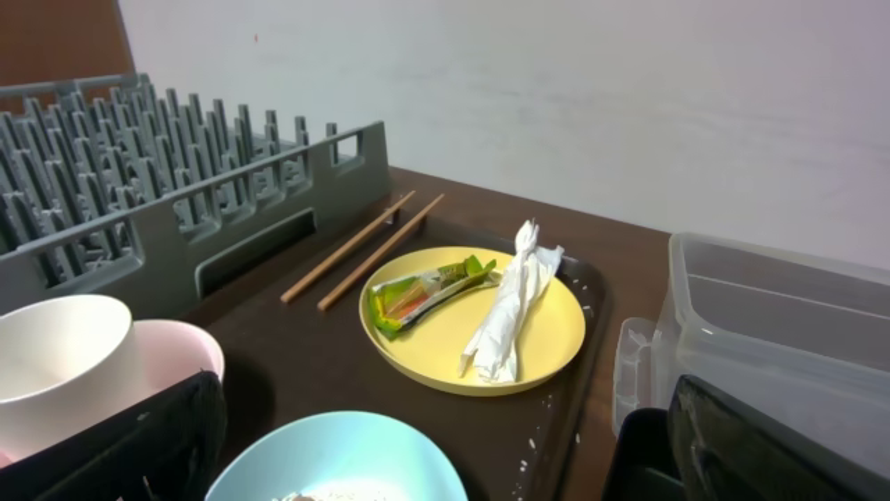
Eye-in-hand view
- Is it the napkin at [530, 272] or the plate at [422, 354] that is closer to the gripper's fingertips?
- The plate.
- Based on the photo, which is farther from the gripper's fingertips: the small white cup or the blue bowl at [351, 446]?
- The small white cup.
